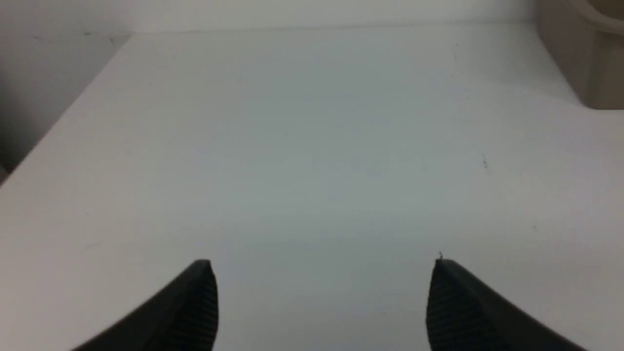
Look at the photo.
Of the two, the point at (490, 309) and the point at (310, 148), which one is farther back?
Answer: point at (310, 148)
What distance separates the point at (237, 113) from the point at (80, 307) in m? Just the number.
Answer: 0.220
Report the depth value at the point at (567, 14). [m] Just the number.
Answer: 0.392
Please report the distance between the lens and the point at (237, 113). [m] Just the number.
Answer: 0.425
I'm wondering how far the point at (567, 14) is from the point at (490, 309). [m] Just the number.
Answer: 0.396
Along the viewing direction, how far away is the point at (41, 122) in m? Just the number.
Answer: 0.678
